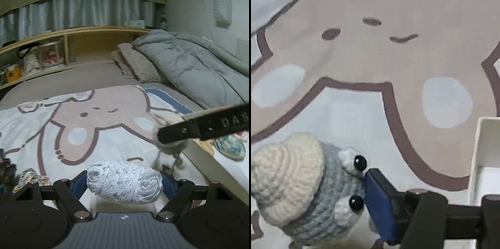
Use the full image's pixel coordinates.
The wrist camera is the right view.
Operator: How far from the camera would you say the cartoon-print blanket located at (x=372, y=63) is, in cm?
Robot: 35.7 cm
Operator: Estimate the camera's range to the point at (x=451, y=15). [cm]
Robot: 38.8 cm
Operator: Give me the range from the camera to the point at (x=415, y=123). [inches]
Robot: 11.8 in
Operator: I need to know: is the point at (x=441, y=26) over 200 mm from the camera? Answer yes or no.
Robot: yes
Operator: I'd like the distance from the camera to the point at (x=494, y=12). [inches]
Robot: 14.8 in
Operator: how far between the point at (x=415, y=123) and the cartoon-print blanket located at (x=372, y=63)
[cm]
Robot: 9.2 cm
